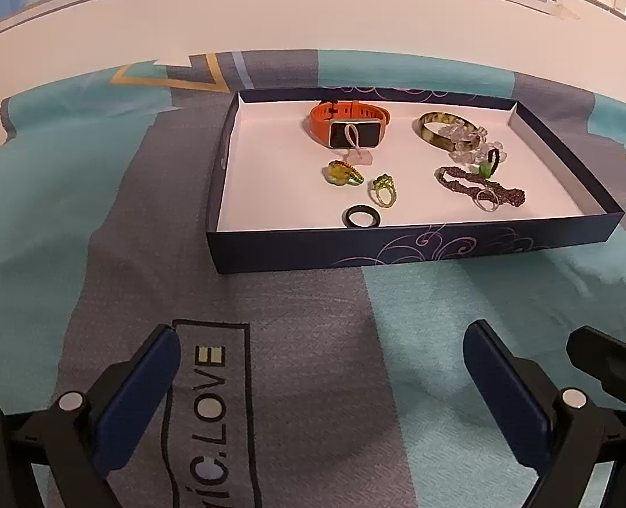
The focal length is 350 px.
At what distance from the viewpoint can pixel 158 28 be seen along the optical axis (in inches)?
12.14

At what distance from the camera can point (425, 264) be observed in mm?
200

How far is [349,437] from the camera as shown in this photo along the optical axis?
135 mm

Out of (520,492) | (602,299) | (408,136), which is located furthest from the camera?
(408,136)

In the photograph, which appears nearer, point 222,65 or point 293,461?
point 293,461

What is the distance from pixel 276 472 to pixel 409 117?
31.1cm

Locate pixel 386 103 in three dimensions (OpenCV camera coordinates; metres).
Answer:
(0.070, -0.143, 0.308)

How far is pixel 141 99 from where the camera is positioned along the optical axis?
34.4 centimetres

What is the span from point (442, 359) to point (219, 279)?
0.124 metres

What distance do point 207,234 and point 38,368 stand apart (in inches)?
4.86

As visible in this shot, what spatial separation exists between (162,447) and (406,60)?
1.356 ft

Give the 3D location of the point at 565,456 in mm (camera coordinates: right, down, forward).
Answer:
(49, 41, 47)

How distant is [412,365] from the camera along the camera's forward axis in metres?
0.159

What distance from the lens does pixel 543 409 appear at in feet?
0.206

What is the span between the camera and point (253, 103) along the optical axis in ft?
0.977

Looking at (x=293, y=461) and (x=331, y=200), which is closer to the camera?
(x=293, y=461)

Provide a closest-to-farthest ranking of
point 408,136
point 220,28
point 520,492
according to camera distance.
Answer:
1. point 520,492
2. point 408,136
3. point 220,28

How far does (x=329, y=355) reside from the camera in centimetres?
16.2

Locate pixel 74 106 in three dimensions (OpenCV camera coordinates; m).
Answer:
(-0.295, -0.173, 0.332)

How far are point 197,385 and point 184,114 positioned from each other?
0.888 ft

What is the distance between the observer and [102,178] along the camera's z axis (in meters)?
0.248

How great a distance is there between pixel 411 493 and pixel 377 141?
0.811ft
